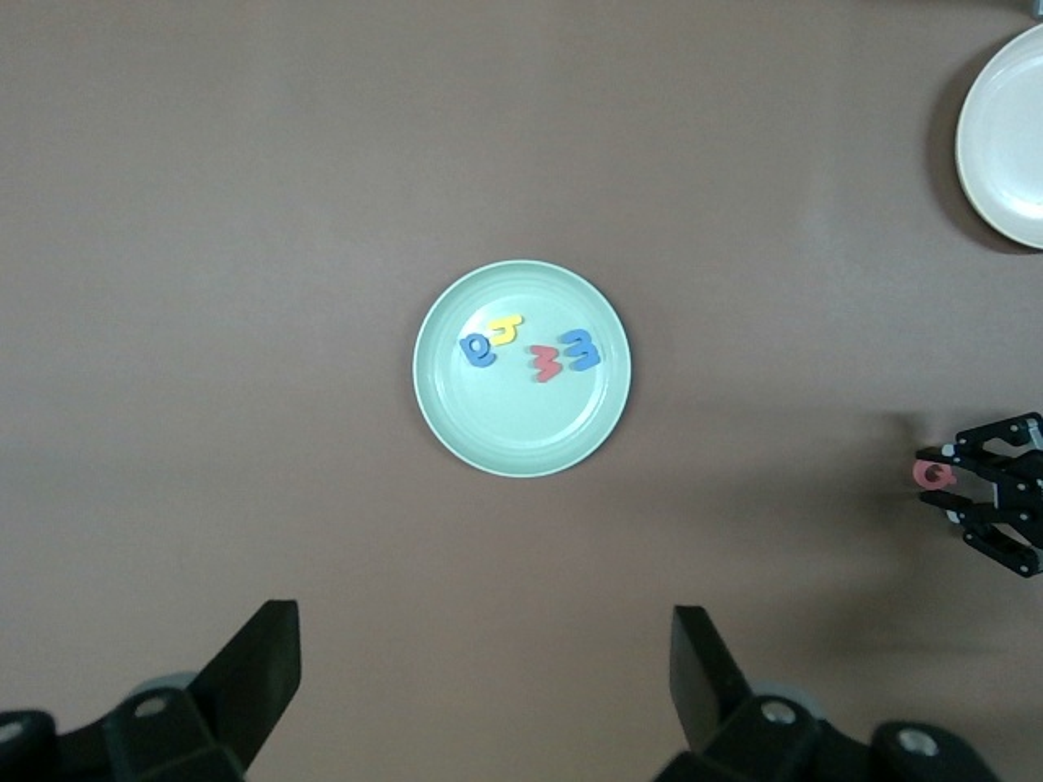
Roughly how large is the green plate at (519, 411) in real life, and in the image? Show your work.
True size ≈ 19.8 cm
Edge pixels: (522, 261), (522, 476)
Apparent size = 476 - 261 = 215 px
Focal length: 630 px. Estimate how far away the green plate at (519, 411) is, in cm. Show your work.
Depth = focal length * true size / apparent size = 630 * 19.8 / 215 = 58.0 cm
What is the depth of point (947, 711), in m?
0.631
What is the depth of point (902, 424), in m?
0.603
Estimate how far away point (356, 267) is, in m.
0.596
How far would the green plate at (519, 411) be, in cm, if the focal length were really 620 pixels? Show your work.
Depth = focal length * true size / apparent size = 620 * 19.8 / 215 = 57.1 cm
